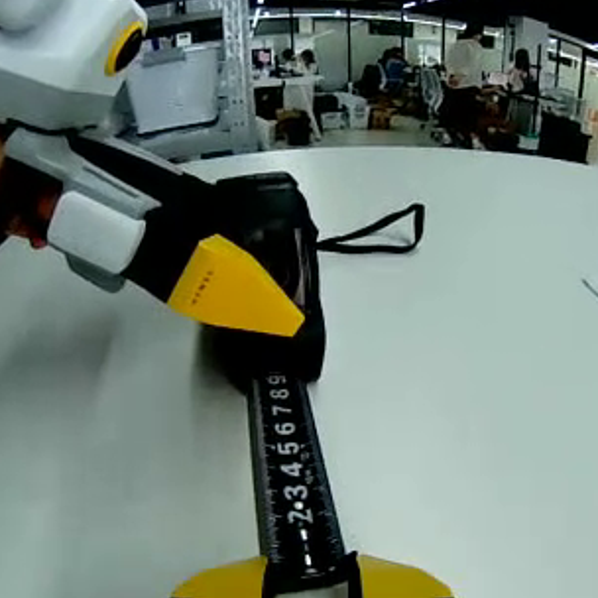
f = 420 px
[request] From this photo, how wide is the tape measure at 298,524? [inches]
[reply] 1.0 inches
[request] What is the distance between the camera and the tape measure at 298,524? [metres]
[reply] 0.123 metres
